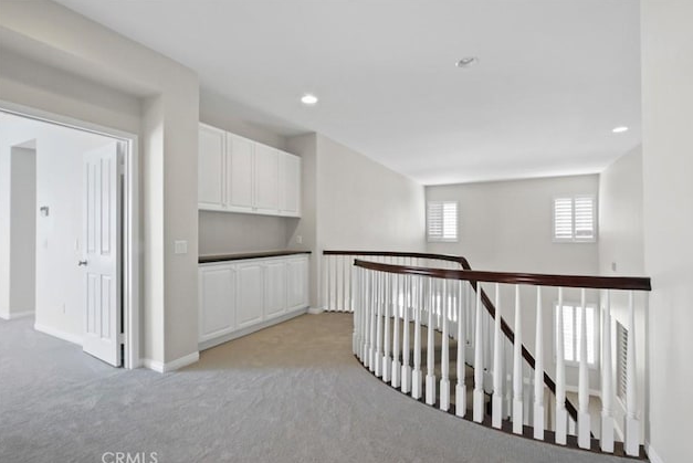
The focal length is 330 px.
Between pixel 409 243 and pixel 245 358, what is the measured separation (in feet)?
20.4

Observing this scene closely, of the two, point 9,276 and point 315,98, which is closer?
point 315,98

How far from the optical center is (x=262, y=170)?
4462 mm

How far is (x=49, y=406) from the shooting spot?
2.36 metres

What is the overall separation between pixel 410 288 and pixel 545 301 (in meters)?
6.77

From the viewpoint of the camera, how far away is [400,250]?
8218 millimetres

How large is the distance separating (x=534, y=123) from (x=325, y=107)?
280 cm

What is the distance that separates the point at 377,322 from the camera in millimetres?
2929

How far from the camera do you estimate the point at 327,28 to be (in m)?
2.49

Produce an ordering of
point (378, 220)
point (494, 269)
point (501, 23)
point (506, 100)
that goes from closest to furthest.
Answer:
point (501, 23)
point (506, 100)
point (378, 220)
point (494, 269)

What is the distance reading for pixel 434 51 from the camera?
2.78 metres

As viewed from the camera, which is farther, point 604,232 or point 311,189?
point 604,232

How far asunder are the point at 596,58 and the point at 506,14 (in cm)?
114

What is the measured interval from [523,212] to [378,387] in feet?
25.1

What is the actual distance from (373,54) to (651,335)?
273 cm

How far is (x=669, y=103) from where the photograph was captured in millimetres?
1664

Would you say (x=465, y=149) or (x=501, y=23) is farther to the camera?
(x=465, y=149)

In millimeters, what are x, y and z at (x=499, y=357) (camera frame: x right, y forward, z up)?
(978, 2127, -808)

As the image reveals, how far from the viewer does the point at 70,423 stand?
7.06 ft

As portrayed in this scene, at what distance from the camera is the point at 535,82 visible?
330 cm

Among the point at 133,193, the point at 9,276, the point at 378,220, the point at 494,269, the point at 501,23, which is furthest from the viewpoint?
the point at 494,269

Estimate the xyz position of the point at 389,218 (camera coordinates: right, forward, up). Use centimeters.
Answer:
(100, 767, 31)

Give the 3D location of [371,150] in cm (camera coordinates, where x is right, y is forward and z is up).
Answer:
(46, 604, 146)
